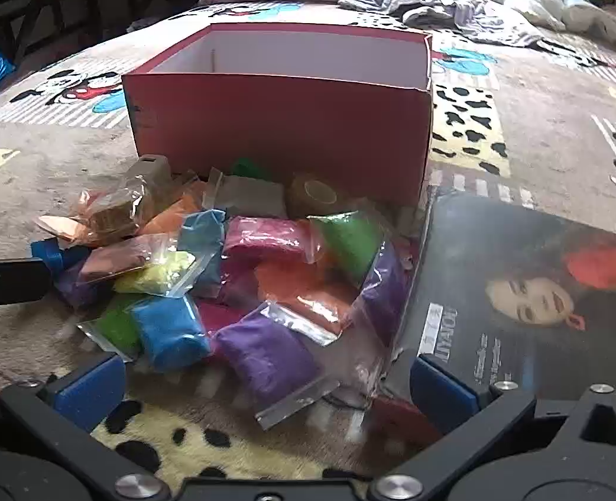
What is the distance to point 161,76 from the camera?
0.348 m

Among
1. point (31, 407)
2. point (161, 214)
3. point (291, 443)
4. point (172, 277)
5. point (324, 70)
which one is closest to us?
point (31, 407)

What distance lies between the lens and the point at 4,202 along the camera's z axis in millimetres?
386

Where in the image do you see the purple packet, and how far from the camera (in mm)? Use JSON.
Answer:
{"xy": [268, 359], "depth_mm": 241}

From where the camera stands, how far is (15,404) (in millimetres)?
66

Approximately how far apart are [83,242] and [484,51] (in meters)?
0.824

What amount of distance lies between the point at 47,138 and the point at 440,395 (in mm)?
579

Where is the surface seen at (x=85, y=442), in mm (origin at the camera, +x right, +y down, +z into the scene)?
(-36, 32, 61)

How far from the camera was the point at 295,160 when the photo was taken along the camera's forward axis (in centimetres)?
37.0

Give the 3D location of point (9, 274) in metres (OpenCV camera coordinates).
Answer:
(-0.119, 0.009, 0.147)

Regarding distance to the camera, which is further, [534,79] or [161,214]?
[534,79]

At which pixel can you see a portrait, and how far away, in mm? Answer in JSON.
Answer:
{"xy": [563, 310], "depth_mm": 251}

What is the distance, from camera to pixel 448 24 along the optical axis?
3.054ft

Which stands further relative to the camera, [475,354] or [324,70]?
[324,70]

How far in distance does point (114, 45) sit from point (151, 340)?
891mm

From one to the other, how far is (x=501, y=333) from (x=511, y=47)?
0.855 meters

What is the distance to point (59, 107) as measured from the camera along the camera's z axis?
1.911 ft

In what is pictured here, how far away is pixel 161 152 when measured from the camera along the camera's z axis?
0.404 m

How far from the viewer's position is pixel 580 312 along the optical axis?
25.0cm
